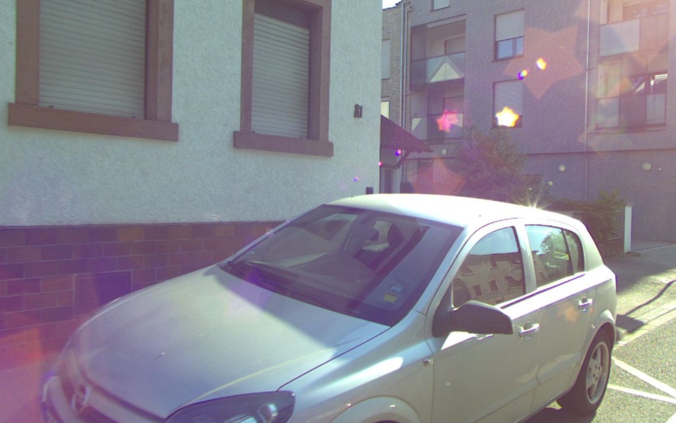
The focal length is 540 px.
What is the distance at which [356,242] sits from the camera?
4.15 m

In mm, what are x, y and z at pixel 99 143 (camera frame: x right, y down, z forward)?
(-2050, -562, 4470)

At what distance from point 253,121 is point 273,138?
0.98ft

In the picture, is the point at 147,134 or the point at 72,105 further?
the point at 147,134

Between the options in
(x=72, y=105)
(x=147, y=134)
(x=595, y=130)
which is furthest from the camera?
(x=595, y=130)

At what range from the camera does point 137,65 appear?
482 cm

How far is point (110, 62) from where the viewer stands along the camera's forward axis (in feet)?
15.3

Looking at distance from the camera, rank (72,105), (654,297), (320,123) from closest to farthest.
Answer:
(72,105)
(320,123)
(654,297)

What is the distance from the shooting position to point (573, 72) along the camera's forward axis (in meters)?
21.9

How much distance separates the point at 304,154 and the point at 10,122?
3104mm

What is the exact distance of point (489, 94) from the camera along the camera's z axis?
24301mm

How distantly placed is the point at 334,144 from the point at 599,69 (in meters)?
18.5

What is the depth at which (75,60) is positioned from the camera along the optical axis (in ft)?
14.6

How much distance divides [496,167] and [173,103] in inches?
477

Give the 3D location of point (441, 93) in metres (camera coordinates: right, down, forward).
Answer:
(5.33, -5.94, 28.17)

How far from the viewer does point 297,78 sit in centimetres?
632

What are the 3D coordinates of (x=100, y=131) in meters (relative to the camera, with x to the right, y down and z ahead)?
(-2.04, -0.67, 4.47)

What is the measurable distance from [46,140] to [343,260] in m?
2.54

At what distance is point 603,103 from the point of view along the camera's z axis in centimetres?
2144

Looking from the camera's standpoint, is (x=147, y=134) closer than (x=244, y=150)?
Yes

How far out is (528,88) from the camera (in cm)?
2305

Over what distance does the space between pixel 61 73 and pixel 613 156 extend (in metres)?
21.2

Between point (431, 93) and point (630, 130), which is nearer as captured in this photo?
point (630, 130)
